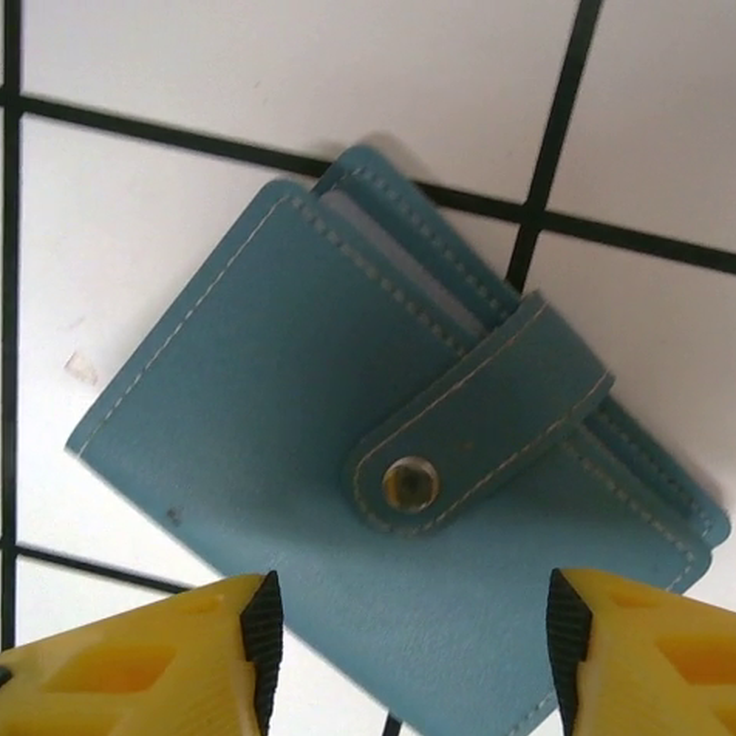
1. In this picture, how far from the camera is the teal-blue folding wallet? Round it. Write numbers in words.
Eleven centimetres.
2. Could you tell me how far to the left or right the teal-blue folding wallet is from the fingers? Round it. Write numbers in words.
Left: one centimetre.
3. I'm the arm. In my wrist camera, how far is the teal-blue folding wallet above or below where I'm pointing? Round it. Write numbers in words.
Up: two centimetres.
